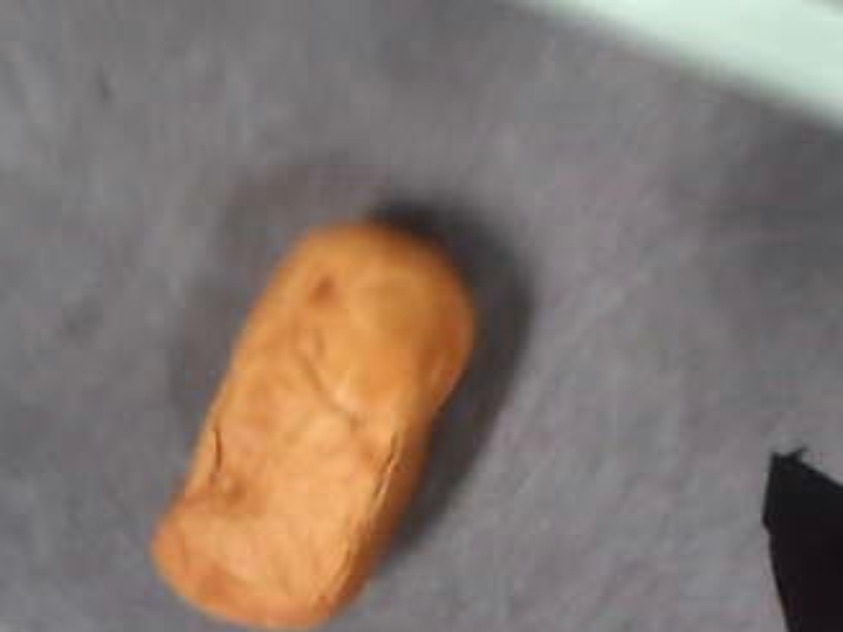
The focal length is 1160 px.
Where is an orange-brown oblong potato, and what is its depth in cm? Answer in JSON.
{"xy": [353, 348], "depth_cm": 24.0}
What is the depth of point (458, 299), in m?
0.255
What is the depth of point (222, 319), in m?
0.295
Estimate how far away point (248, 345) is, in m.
0.247
